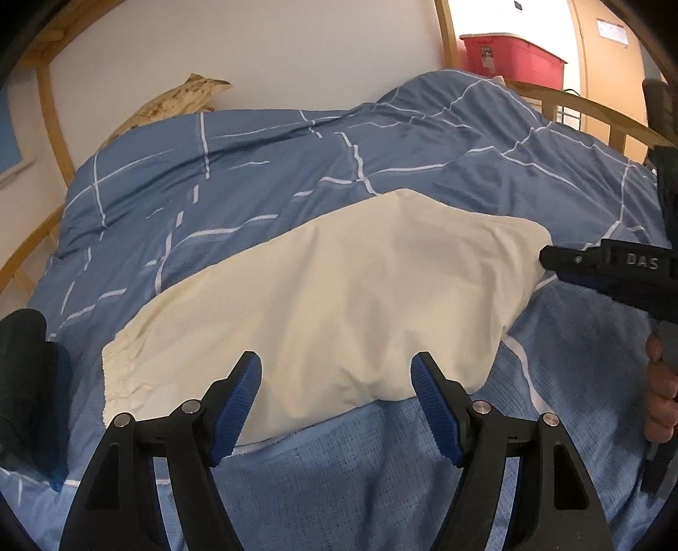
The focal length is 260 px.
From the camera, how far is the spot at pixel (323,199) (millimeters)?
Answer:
330
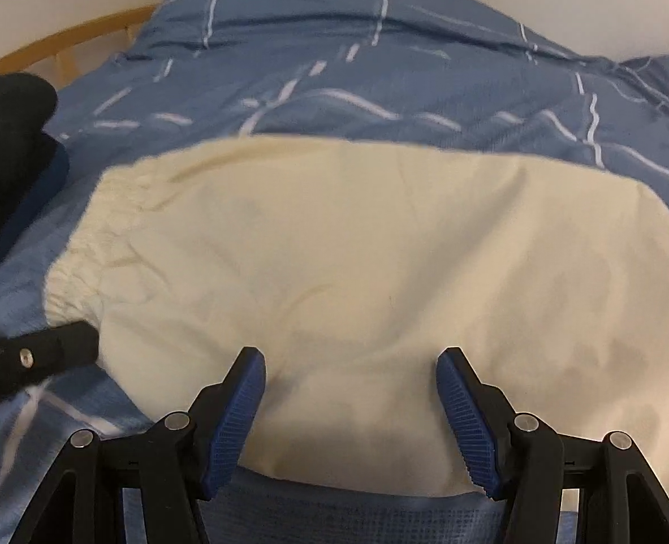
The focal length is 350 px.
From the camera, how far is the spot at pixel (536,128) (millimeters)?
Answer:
245
